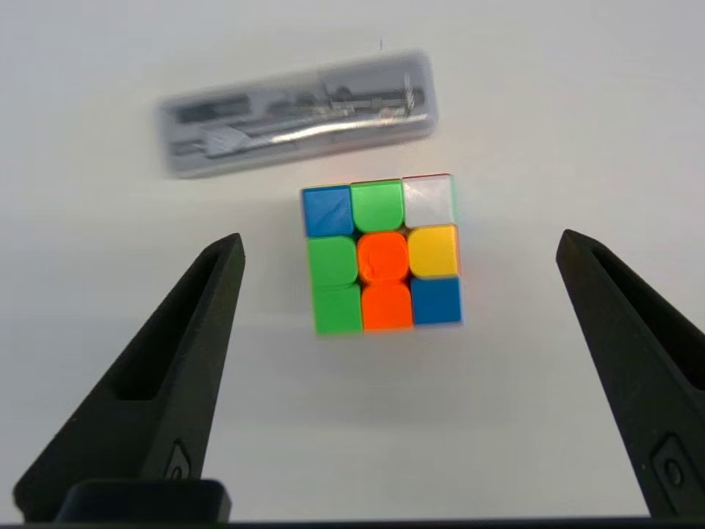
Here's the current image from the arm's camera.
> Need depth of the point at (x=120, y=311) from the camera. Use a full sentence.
The point at (x=120, y=311) appears at a camera distance of 24.6 cm.
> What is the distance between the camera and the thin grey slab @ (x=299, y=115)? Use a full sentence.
Along the camera's viewing axis, the thin grey slab @ (x=299, y=115) is 21.8 cm out.
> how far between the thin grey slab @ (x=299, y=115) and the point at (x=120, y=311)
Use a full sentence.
distance from the thin grey slab @ (x=299, y=115) to the point at (x=120, y=311) is roughly 13.5 cm
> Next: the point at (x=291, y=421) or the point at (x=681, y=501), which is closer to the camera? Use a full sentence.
Of the point at (x=291, y=421) and the point at (x=681, y=501), the camera is closer to the point at (x=681, y=501).
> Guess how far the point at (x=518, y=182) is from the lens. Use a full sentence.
From the viewpoint of this photo, the point at (x=518, y=182) is 22.6 cm away.
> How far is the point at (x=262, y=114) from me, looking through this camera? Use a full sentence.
The picture puts the point at (x=262, y=114) at a depth of 21.8 cm.
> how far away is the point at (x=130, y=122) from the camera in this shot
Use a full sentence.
In this image, the depth of the point at (x=130, y=122) is roughly 23.8 cm.
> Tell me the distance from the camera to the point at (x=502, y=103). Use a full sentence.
Along the camera's viewing axis, the point at (x=502, y=103) is 22.4 cm out.
